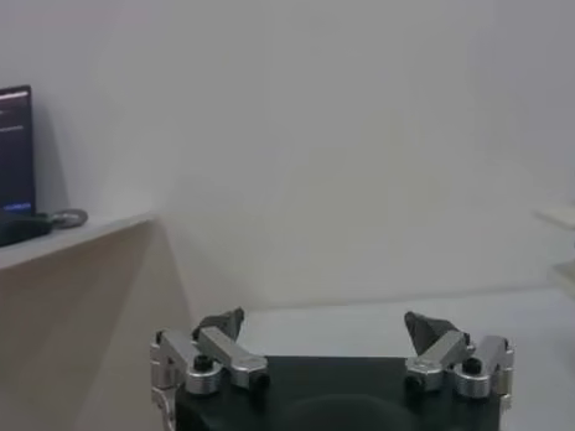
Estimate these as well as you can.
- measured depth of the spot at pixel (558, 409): 37.5 centimeters
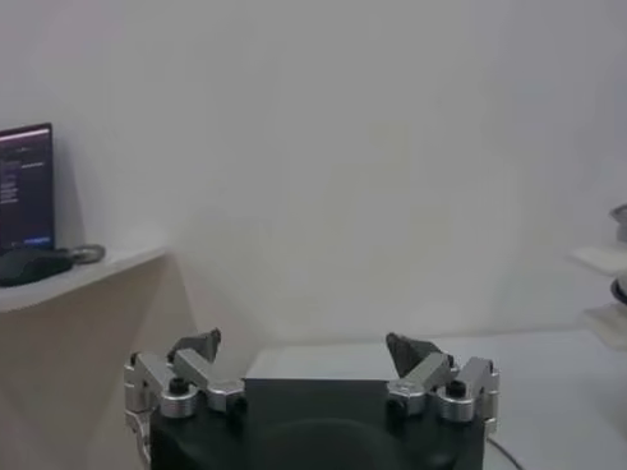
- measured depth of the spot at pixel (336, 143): 71.9 centimeters
